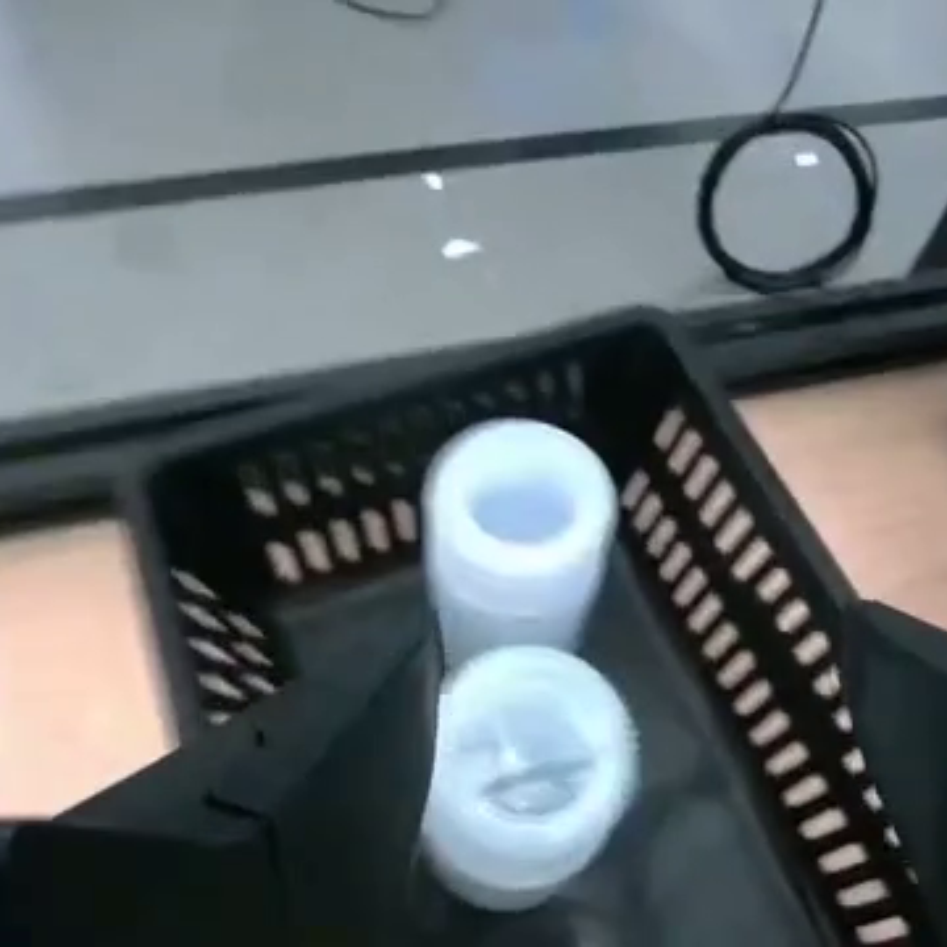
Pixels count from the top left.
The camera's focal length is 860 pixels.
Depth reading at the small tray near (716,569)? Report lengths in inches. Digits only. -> 7.0
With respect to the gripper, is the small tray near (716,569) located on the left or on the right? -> right
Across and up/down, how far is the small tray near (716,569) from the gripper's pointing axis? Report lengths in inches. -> 0.8 right / 0.9 down
